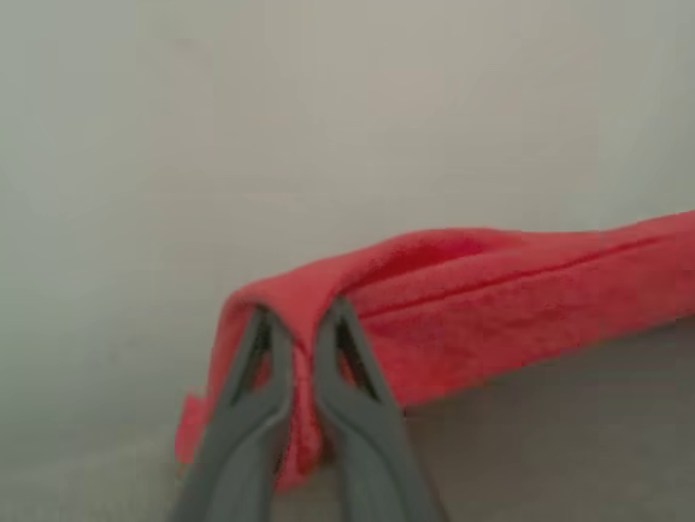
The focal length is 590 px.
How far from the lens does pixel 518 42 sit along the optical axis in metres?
0.402

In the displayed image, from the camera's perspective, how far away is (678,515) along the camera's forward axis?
22.6 centimetres

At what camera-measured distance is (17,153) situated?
303 millimetres

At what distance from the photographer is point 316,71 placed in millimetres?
356

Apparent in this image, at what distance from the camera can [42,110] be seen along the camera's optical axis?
301 mm

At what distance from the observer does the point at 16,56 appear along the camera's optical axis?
28.5 centimetres

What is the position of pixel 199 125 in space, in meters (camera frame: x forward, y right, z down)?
(0.340, -0.087, -0.079)

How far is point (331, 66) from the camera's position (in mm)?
359

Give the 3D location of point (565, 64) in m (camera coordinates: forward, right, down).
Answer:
(0.427, 0.153, -0.139)

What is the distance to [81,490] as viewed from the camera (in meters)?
0.187

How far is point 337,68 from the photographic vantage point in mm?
361

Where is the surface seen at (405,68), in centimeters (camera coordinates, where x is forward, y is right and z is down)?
(38.0, 3.7, -12.4)
